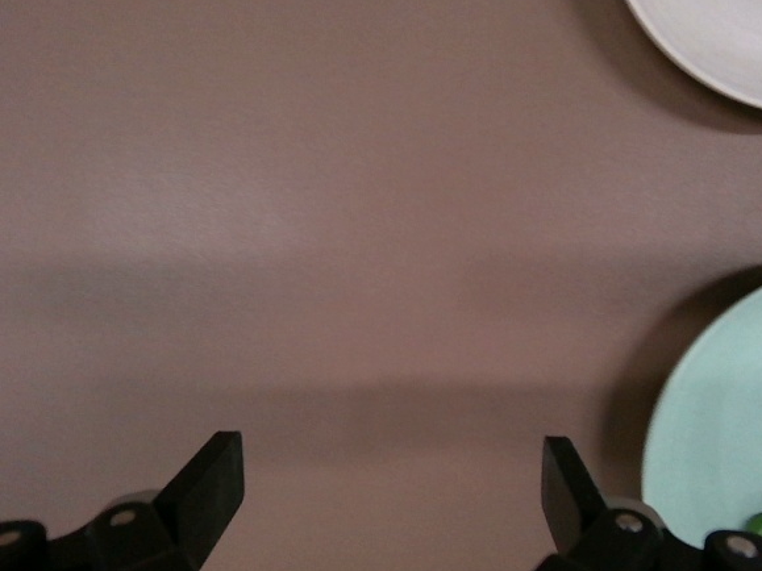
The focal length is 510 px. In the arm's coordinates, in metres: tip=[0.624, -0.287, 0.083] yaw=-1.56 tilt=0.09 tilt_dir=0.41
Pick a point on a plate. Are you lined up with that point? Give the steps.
Plate: pixel (746, 17)
Where the gripper would land: (411, 391)
Offset right in the picture ≈ 0.162 m
Offset up in the picture ≈ 0.175 m
Picture right, in the arm's axes = (cos(yaw), sin(yaw)) = (cos(-1.56), sin(-1.56)) = (0.011, -1.000)
Picture up, in the arm's axes = (-sin(yaw), cos(yaw)) = (1.000, 0.011)
Move = offset right × picture right + offset up × picture up = 0.162 × (0.011, -1.000) + 0.175 × (1.000, 0.011) = (0.177, -0.160) m
New position = tip + move = (0.624, -0.287) + (0.177, -0.160) = (0.801, -0.447) m
Length of the move = √(0.177² + (-0.160)²) = 0.239 m
Lined up (within 0.02 m)? 0.239 ≥ 0.02, so no
